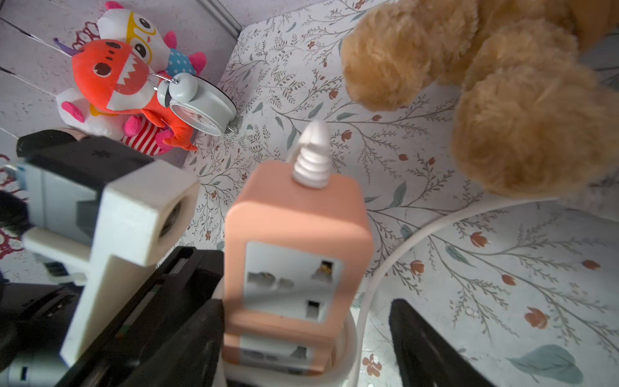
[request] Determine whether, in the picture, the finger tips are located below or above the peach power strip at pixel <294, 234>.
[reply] Below.
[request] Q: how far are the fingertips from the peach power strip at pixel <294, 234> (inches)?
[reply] About 1.8 in.
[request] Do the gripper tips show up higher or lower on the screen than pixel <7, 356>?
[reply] Higher.
